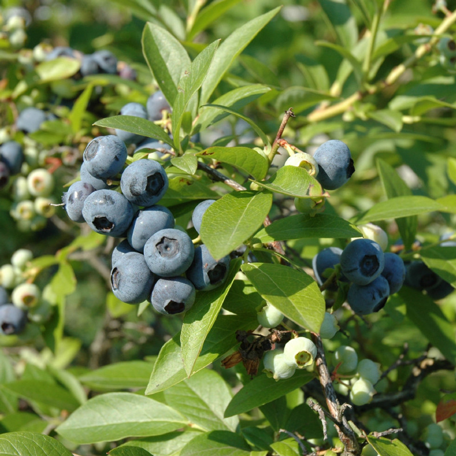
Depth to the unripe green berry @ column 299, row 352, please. Approx. 21.3 centimeters
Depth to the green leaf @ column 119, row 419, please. Approx. 26.0 centimeters
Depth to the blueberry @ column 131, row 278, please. Approx. 21.0 centimeters
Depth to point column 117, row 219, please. Approx. 21.1 centimeters
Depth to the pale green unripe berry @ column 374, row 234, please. Approx. 24.9 centimeters
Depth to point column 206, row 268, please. Approx. 21.0 centimeters
